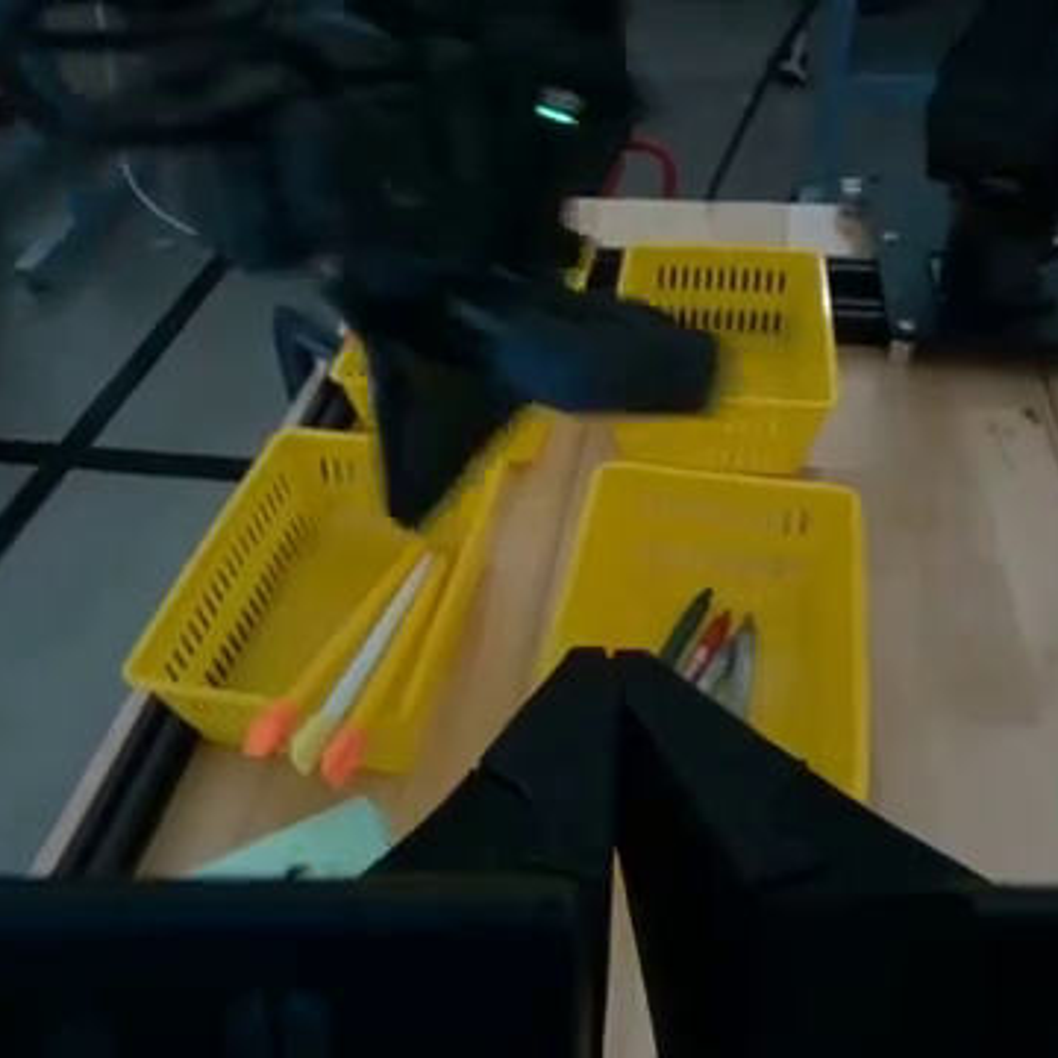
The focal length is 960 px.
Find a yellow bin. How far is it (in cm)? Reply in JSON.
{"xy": [686, 530], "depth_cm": 42.6}
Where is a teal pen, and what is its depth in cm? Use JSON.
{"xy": [703, 598], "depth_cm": 42.4}
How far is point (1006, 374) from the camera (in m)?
0.542
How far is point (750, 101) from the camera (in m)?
2.839
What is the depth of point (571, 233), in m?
0.277
